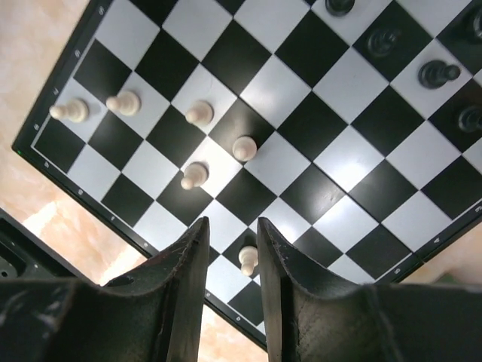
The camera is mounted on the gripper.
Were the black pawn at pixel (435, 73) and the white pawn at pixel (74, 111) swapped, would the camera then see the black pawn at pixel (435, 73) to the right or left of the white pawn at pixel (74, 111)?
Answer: Left.
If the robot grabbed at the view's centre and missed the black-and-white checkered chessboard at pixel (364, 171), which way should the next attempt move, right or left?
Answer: Right.
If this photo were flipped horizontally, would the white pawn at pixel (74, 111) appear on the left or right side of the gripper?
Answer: Right.
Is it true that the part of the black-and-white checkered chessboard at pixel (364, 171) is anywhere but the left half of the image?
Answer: Yes.
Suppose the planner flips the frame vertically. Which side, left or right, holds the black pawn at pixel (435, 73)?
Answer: Right.
